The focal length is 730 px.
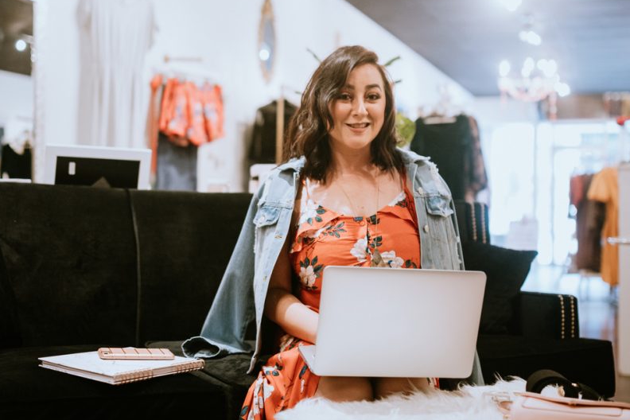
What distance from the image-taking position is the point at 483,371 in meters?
2.35

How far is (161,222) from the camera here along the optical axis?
279cm

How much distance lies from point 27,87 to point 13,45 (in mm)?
210

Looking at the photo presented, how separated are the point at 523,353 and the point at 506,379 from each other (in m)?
0.15

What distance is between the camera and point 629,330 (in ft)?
14.5

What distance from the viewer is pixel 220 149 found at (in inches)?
204

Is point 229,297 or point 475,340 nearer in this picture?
point 475,340

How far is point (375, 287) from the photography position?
1.40 metres

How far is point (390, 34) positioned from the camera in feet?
28.0

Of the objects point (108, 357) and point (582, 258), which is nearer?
point (108, 357)

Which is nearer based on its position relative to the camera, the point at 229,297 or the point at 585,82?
the point at 229,297

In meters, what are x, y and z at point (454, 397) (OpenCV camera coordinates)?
(0.30, 0.40, 1.56)

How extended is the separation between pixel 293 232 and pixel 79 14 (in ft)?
8.58

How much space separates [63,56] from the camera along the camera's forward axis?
3.90 meters

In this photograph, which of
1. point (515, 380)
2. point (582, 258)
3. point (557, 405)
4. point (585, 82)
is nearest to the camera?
point (557, 405)

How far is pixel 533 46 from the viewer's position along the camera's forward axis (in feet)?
29.2

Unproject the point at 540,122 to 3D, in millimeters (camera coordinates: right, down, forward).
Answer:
(4026, -1569, 12787)

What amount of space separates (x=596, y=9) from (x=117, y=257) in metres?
6.13

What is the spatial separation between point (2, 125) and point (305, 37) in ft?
10.8

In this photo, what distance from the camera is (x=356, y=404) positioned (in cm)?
151

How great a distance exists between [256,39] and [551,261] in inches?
315

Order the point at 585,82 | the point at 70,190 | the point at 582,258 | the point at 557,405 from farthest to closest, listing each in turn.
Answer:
the point at 585,82 > the point at 582,258 > the point at 70,190 > the point at 557,405

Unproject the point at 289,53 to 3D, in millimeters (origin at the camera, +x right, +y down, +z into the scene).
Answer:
(-208, -1303, 6057)
